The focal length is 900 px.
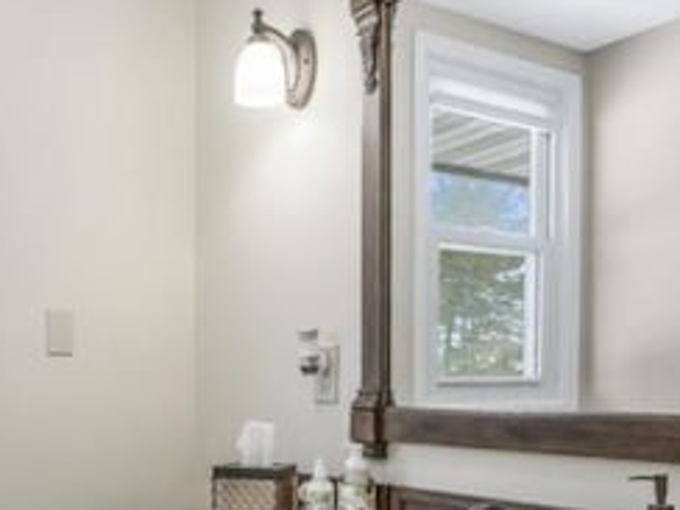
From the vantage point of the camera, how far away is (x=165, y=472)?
8.20ft

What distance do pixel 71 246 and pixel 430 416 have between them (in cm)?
117

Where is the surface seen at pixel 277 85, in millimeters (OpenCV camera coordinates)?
(-155, -388, 2176)

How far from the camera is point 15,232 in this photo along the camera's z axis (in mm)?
2323

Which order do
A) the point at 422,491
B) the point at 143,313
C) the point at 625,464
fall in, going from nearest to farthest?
the point at 625,464 < the point at 422,491 < the point at 143,313

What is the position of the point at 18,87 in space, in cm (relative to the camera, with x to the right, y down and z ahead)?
(-86, -44, 238)

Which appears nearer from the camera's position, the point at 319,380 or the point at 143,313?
the point at 319,380

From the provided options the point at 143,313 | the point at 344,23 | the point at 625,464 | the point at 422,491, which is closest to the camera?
the point at 625,464

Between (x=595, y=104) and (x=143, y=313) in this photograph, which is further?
(x=143, y=313)

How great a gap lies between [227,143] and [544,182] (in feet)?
3.61

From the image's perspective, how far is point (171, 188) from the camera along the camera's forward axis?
2611mm

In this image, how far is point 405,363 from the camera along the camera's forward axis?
6.10ft

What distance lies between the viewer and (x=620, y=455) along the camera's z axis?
4.70 ft

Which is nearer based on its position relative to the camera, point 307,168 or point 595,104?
point 595,104

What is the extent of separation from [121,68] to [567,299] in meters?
1.53

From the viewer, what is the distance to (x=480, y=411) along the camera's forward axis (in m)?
1.68

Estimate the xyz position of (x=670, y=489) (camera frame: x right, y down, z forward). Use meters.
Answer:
(0.49, 0.35, 1.38)

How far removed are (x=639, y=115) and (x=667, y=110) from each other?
5cm

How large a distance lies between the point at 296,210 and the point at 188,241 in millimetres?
542

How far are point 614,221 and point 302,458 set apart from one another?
0.95 meters

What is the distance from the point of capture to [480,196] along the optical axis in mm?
1749

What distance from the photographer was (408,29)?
1.93 metres

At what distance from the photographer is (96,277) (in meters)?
2.44
